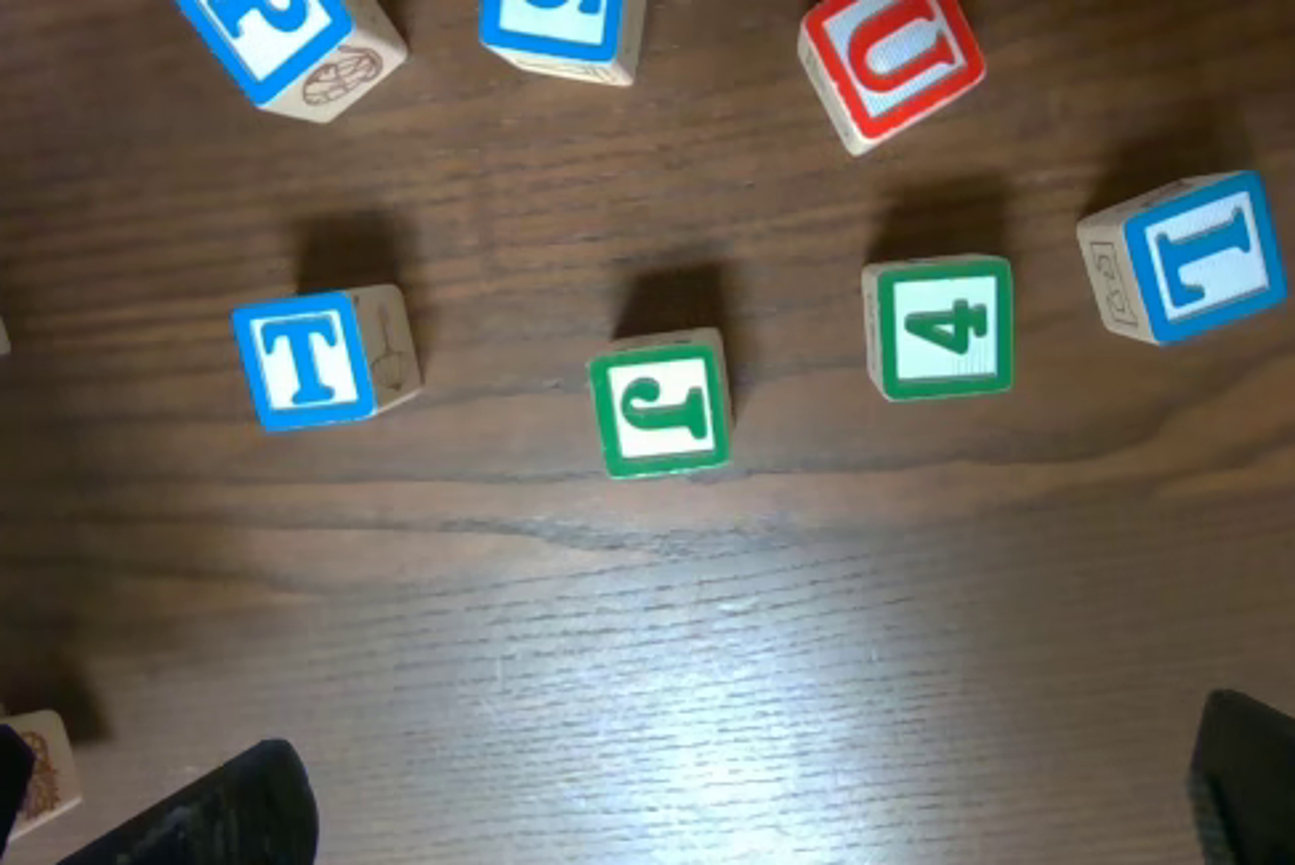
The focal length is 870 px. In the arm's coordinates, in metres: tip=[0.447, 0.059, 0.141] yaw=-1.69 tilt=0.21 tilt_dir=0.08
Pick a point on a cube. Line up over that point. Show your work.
Cube: at (1179, 248)
Spot straight below the gripper: (751, 485)
Offset right in the picture ~ 0.094 m
Offset up in the picture ~ 0.062 m
Picture right, in the arm's axes = (cos(yaw), sin(yaw)) = (cos(-1.69), sin(-1.69)) = (-0.119, -0.993)
Picture up, in the arm's axes = (-sin(yaw), cos(yaw)) = (0.993, -0.119)
Move = offset right * picture right + offset up * picture up = 0.094 * (-0.119, -0.993) + 0.062 * (0.993, -0.119) = (0.050, -0.101) m
Target = tip + move = (0.447, 0.059) + (0.050, -0.101) = (0.497, -0.042) m
Distance to move = sqrt(0.050**2 + (-0.101)**2) = 0.113 m
Lined up before the move (within 0.02 m)? 0.113 >= 0.02, so no
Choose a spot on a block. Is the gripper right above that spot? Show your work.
Block: at (323, 344)
Spot straight below the gripper: (751, 485)
Offset right in the picture ~ -0.101 m
Offset up in the picture ~ 0.040 m
Picture right, in the arm's axes = (cos(yaw), sin(yaw)) = (cos(-1.69), sin(-1.69)) = (-0.119, -0.993)
Picture up, in the arm's axes = (-sin(yaw), cos(yaw)) = (0.993, -0.119)
Move = offset right * picture right + offset up * picture up = -0.101 * (-0.119, -0.993) + 0.040 * (0.993, -0.119) = (0.052, 0.096) m
Target = tip + move = (0.447, 0.059) + (0.052, 0.096) = (0.499, 0.155) m
Distance to move = sqrt(0.052**2 + 0.096**2) = 0.109 m
Lined up (within 0.02 m)? 0.109 >= 0.02, so no
